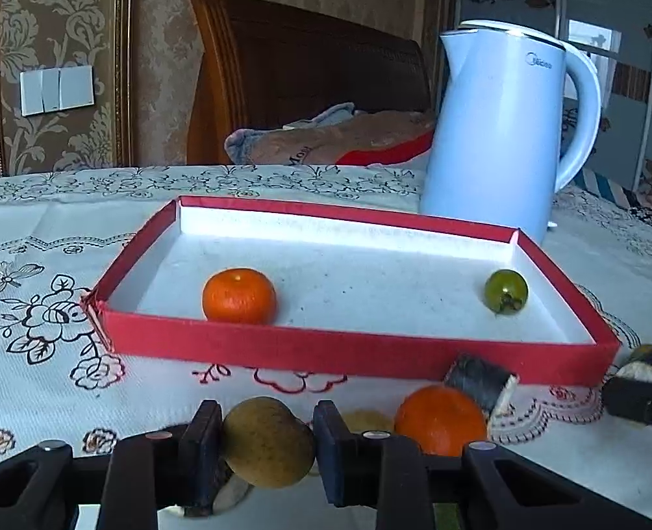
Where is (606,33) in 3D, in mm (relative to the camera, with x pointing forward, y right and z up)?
(2842, 2098, 1702)

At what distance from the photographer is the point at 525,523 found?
0.064 metres

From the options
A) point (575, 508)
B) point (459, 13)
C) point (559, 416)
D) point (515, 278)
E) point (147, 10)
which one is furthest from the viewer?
point (459, 13)

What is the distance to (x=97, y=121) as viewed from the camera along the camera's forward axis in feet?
3.132

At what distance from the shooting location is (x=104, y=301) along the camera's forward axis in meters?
0.259

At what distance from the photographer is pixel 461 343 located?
25.1cm

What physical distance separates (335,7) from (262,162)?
1047 mm

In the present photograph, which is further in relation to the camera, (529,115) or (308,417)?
(529,115)

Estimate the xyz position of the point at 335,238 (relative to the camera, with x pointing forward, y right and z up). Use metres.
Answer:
(0.425, 0.008, 0.023)

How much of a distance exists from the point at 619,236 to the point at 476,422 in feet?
1.817

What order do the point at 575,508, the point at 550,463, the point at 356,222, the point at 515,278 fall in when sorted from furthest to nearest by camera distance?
the point at 356,222 > the point at 515,278 > the point at 550,463 > the point at 575,508

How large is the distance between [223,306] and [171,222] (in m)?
0.147

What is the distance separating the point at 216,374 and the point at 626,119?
372.3 cm

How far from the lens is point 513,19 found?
316.2 centimetres

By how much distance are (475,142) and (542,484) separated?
1.421 ft

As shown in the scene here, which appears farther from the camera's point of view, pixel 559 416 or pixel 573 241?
pixel 573 241

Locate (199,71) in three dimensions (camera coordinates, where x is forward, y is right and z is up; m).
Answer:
(1.255, -0.341, 0.545)

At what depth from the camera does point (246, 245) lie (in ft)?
1.334

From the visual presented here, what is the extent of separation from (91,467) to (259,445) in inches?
2.06

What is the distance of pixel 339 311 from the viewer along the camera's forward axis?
12.93 inches

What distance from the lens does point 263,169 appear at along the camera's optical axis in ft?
2.174

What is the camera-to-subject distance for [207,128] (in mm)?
1226

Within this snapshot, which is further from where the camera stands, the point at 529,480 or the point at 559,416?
the point at 559,416
